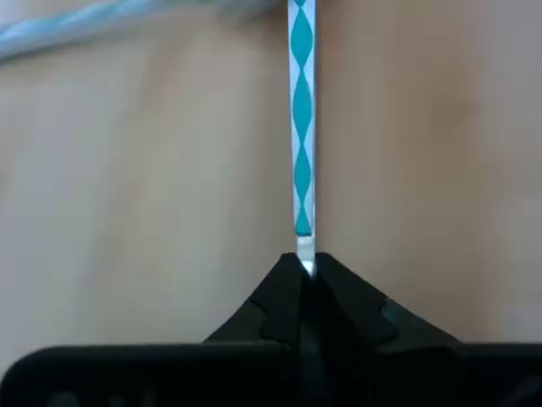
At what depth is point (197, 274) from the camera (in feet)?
0.363

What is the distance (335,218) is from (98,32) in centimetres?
12.6

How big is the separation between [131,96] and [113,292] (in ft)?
0.237

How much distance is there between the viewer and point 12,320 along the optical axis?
0.115m

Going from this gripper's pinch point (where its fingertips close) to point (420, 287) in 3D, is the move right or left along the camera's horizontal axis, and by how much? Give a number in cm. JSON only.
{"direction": "right", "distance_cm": 3.0}

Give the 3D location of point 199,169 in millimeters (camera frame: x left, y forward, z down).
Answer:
(24, 123, -11)

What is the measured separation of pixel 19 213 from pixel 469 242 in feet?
0.481

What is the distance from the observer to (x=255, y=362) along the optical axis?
0.114 ft

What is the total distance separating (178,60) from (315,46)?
0.171ft

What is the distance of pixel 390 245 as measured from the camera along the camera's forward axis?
10.5 centimetres

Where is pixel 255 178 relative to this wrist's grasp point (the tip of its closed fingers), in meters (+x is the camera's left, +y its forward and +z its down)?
(0.016, 0.009, -0.028)

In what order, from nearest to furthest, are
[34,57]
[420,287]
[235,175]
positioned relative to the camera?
[420,287], [235,175], [34,57]

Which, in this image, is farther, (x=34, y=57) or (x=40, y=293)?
(x=34, y=57)

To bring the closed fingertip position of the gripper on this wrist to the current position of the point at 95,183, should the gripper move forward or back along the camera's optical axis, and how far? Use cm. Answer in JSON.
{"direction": "forward", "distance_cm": 1.8}

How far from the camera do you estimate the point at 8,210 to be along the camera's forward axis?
12.9 centimetres

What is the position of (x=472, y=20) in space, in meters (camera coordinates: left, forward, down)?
(-0.070, 0.126, -0.063)

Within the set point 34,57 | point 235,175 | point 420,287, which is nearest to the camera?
point 420,287

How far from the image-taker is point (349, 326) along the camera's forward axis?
0.222 ft

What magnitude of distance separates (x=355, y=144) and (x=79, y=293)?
0.099m

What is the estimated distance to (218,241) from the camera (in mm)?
113

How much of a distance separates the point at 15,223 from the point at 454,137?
14.9 cm

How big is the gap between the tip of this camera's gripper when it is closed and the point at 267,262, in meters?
0.012

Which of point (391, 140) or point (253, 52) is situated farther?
point (253, 52)

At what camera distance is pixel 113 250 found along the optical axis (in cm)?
11.8

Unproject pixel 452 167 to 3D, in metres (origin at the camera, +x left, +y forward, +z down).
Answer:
(-0.055, 0.109, -0.011)

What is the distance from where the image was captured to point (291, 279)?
8.5cm

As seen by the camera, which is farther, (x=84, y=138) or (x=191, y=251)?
(x=84, y=138)
